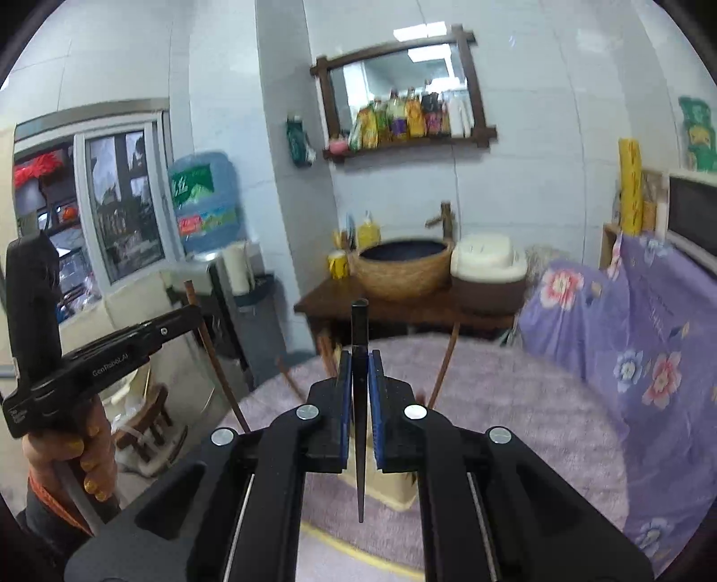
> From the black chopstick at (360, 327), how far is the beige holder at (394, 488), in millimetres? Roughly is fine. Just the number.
277
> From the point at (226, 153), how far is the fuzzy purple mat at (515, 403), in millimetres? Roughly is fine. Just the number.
1293
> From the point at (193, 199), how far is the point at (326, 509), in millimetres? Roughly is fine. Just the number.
1013
